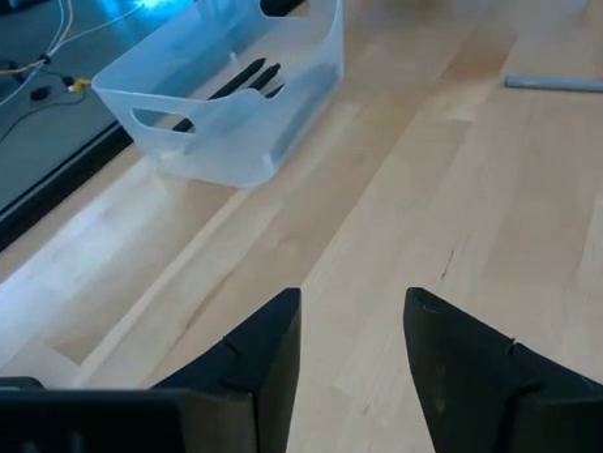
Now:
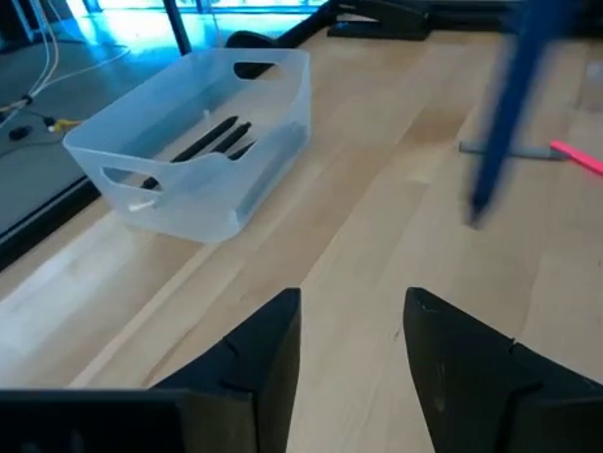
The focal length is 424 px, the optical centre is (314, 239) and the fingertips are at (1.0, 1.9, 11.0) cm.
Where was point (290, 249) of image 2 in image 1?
[327, 192]
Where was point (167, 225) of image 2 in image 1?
[200, 170]
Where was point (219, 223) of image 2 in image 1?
[253, 167]
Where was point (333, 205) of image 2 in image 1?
[370, 147]
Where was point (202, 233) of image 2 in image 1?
[236, 177]
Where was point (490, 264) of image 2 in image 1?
[541, 203]
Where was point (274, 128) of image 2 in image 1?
[305, 69]
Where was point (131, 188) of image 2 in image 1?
[163, 132]
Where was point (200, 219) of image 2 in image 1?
[234, 163]
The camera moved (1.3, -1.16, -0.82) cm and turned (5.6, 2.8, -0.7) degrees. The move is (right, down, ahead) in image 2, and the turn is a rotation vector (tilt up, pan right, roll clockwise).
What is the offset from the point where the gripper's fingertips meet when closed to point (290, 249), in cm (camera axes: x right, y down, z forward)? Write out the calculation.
In image 1: (327, 192)
Lens distortion: small
Corrected for the turn = (327, 192) rotated by (-5.6, -2.8, 0.7) degrees = (307, 234)
Parallax in x = 307 − 290 = 17 px
Pixels from centre = 307 − 314 = -7 px
Depth = (focal length × move right − pixels from centre × move ahead) ÷ parallax = (424 × 1.3 − (-7) × (-0.82)) ÷ 17 = (551.2 − 5.74) ÷ 17 = 545.46 ÷ 17 = 32.1 cm
Right of the camera = (x − centre x) × depth ÷ focal length = (290 − 314) × 32.1 ÷ 424 = -1.8 cm
Down from the camera = (y − centre y) × depth ÷ focal length = (249 − 239) × 32.1 ÷ 424 = 0.8 cm
Offset = (right, down, depth) − fingertips = (-1.8, 0.8, 32.1) − (1.0, 1.9, 11.0) = (-2.8, -1.1, 21.1) cm
Between the fingers? no
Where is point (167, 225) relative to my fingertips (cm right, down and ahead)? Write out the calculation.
In image 1: (200, 170)
Lens distortion: small
Corrected for the turn = (200, 170) rotated by (-5.6, -2.8, 0.7) degrees = (179, 210)
Parallax in y = 210 − 225 = -15 px
Pixels from centre = 210 − 239 = -29 px
Depth = (focal length × move down − pixels from centre × move ahead) ÷ parallax = (424 × (-1.16) − (-29) × (-0.82)) ÷ (-15) = (-491.84 − 23.78) ÷ (-15) = -515.62 ÷ (-15) = 34.4 cm
Right of the camera = (x − centre x) × depth ÷ focal length = (167 − 314) × 34.4 ÷ 424 = -11.9 cm
Down from the camera = (y − centre y) × depth ÷ focal length = (225 − 239) × 34.4 ÷ 424 = -1.1 cm
Offset = (right, down, depth) − fingertips = (-11.9, -1.1, 34.4) − (1.0, 1.9, 11.0) = (-12.9, -3.0, 23.4) cm
Between the fingers? no
